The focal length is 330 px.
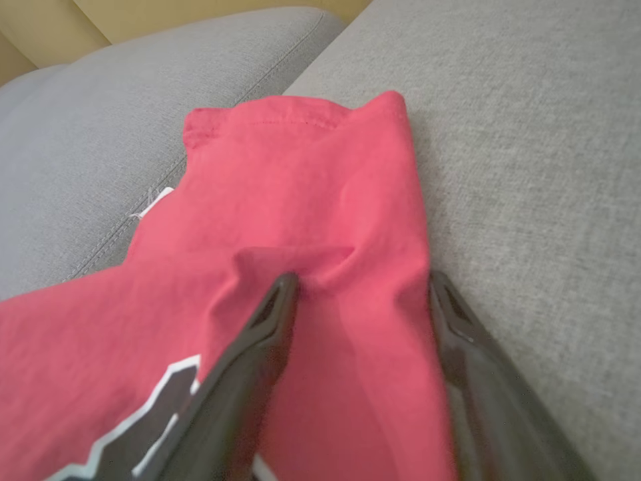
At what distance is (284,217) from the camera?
0.132 m

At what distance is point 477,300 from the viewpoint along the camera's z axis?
91 mm

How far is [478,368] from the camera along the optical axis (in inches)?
2.65

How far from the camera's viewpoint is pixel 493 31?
168 millimetres

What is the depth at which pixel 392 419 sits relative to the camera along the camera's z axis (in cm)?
7.9

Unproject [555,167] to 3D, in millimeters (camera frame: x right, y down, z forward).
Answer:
(81, -25, 103)

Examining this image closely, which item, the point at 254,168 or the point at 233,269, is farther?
the point at 254,168

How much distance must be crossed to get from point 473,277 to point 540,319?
2.2 cm

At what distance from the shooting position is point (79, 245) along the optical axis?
0.341 meters

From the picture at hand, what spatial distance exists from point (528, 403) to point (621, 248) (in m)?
0.057

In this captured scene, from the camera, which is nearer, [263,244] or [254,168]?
[263,244]

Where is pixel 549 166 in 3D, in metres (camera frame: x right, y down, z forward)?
(0.079, -0.026, 0.104)

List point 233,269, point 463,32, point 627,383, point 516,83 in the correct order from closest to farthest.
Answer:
1. point 627,383
2. point 233,269
3. point 516,83
4. point 463,32

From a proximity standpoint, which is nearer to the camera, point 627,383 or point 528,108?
point 627,383

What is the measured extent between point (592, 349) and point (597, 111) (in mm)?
90

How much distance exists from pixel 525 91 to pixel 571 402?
123 mm

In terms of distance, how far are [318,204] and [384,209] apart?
0.031 meters

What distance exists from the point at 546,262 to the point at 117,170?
0.418 meters

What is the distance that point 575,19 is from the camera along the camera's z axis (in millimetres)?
143

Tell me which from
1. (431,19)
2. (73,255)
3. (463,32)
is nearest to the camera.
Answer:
(463,32)

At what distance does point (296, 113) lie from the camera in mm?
170

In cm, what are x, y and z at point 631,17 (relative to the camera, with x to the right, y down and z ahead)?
(13.9, -10.1, 12.7)

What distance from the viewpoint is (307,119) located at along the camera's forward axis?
0.547 ft
